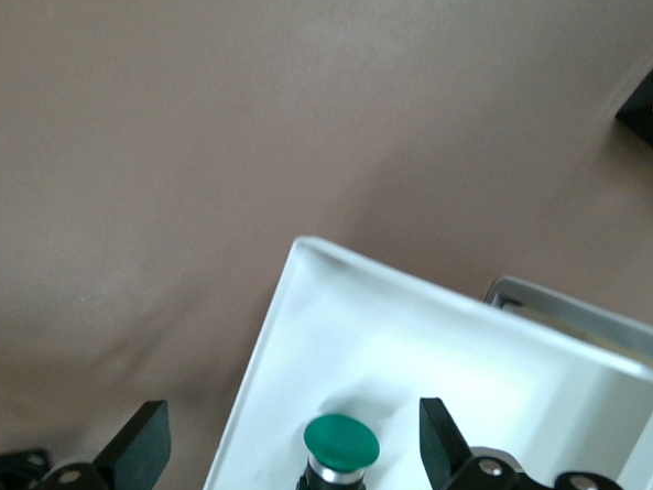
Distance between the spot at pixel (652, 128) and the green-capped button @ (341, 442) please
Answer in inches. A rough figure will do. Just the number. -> 11
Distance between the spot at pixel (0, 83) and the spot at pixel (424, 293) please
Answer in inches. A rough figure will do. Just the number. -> 12
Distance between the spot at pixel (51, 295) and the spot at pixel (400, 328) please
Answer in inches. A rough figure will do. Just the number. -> 10
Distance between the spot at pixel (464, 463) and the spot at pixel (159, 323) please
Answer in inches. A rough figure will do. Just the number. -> 10
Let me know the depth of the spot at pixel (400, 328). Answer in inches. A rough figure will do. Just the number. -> 9
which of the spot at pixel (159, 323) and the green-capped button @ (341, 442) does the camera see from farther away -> spot at pixel (159, 323)
